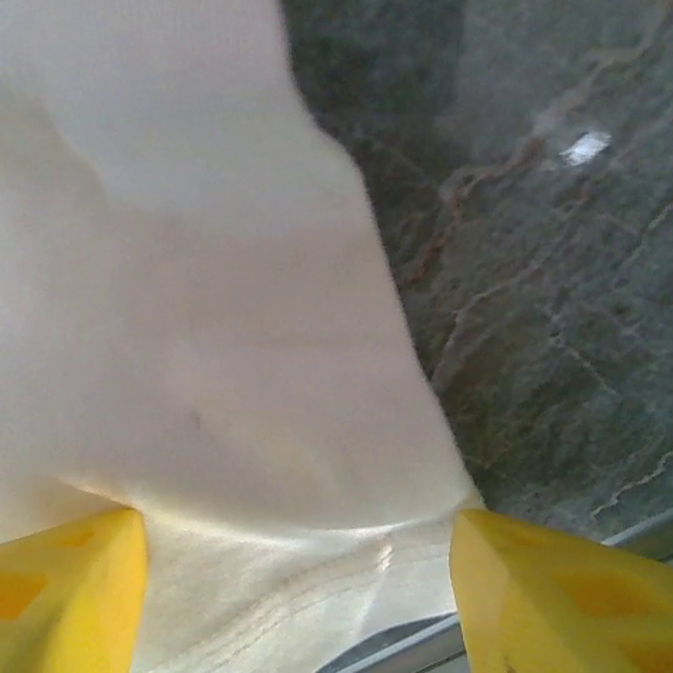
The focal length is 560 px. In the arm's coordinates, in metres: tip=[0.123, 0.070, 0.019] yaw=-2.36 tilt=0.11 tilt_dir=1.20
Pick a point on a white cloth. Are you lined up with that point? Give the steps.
White cloth: at (115, 293)
Where the gripper would land: (302, 512)
Offset right in the picture: about -0.029 m
Offset up in the picture: about 0.039 m
Picture right, in the arm's axes = (cos(yaw), sin(yaw)) = (cos(-2.36), sin(-2.36)) = (-0.710, -0.704)
Picture up, in the arm's axes = (-sin(yaw), cos(yaw)) = (0.704, -0.710)
Move = offset right * picture right + offset up * picture up = -0.029 * (-0.710, -0.704) + 0.039 * (0.704, -0.710) = (0.048, -0.007) m
Target = tip + move = (0.123, 0.070) + (0.048, -0.007) = (0.171, 0.063) m
Length of the move = sqrt(0.048^2 + (-0.007)^2) = 0.049 m
Lined up (within 0.02 m)? 0.049 >= 0.02, so no
